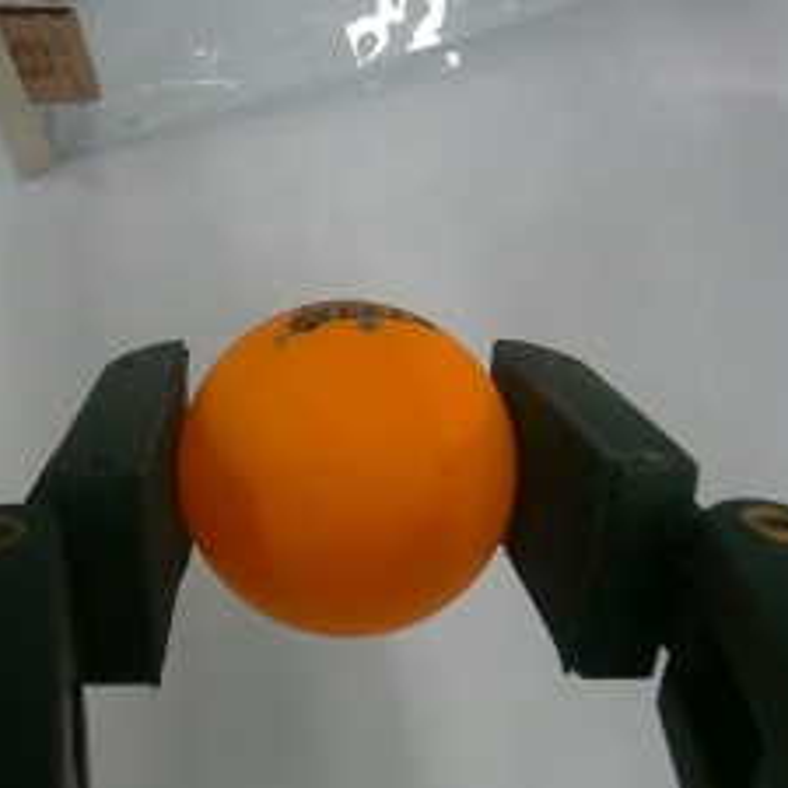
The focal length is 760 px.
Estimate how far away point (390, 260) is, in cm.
20.6
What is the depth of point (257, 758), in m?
0.20
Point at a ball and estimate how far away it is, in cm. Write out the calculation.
Pixel: (344, 443)
Endpoints: (348, 302), (348, 635)
Apparent size = 635 - 302 = 333 px
True size: about 4.1 cm
Depth = focal length * true size / apparent size = 760 * 4.1 / 333 = 9.4 cm
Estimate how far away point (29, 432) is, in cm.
21.1
